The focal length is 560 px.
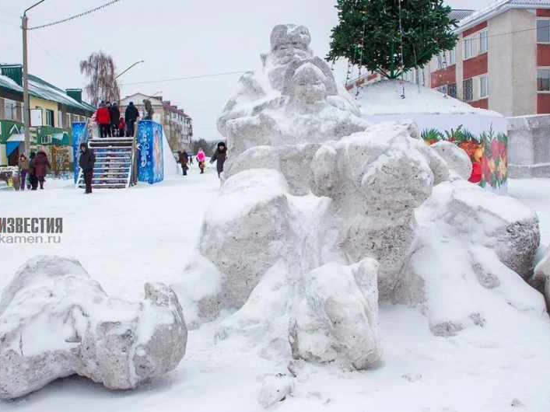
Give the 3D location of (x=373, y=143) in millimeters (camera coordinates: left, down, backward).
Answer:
(-636, -406, -3629)

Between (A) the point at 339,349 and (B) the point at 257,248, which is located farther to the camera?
(B) the point at 257,248

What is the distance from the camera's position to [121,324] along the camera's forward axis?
9.47 ft

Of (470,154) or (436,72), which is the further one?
(436,72)

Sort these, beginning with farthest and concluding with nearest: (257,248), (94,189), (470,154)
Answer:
1. (94,189)
2. (470,154)
3. (257,248)

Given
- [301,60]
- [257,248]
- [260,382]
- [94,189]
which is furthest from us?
[94,189]

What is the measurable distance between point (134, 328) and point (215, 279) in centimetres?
125

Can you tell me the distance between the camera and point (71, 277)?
10.8 feet

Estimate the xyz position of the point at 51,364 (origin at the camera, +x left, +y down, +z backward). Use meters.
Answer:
(1.15, 0.82, -2.88)

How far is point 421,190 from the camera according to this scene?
3.49 m

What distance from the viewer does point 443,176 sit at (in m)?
3.97

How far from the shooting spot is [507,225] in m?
4.08

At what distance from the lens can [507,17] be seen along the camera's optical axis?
2438 centimetres

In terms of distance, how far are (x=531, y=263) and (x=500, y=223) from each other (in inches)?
15.8

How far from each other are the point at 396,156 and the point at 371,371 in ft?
4.27

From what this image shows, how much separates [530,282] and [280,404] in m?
2.32

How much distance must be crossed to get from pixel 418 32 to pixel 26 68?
1285 cm

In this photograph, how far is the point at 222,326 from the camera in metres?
3.74

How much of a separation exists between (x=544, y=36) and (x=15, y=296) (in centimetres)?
2707

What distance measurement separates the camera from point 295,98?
5806mm

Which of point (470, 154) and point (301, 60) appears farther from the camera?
point (470, 154)

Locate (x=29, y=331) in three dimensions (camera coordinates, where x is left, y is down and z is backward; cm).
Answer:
(128, 65, -289)

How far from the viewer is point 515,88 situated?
2489cm
